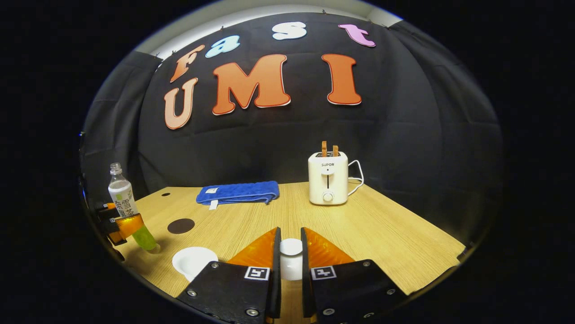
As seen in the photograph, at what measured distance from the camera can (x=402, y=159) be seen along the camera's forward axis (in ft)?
1.73

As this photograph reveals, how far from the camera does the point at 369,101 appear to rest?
0.53 meters

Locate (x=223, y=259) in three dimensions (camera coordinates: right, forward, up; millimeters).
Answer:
(-134, 218, -222)

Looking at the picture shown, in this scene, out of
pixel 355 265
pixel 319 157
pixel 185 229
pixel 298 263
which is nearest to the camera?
pixel 355 265

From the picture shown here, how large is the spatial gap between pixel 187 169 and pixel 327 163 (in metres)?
0.78

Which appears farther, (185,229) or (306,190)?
(306,190)

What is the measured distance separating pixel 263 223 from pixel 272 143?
0.41 meters

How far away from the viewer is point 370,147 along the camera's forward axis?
60.5 centimetres

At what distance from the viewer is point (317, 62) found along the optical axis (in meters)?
0.52

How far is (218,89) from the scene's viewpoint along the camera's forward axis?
23.47 inches

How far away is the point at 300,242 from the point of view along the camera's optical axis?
0.12 metres

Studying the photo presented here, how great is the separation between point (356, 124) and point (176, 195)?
1007mm

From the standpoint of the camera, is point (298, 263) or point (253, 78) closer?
point (298, 263)

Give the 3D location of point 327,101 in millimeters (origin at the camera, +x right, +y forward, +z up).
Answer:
(180, 574, 328)

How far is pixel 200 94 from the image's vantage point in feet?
1.98

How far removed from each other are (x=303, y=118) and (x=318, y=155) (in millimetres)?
210

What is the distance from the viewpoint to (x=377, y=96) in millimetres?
516

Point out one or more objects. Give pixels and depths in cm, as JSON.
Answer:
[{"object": "dark coaster", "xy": [181, 226], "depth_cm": 33.1}, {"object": "white teacup lid", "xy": [292, 246], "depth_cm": 11.8}, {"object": "blue towel", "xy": [237, 192], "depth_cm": 57.8}, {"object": "toaster", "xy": [327, 178], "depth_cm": 42.6}]
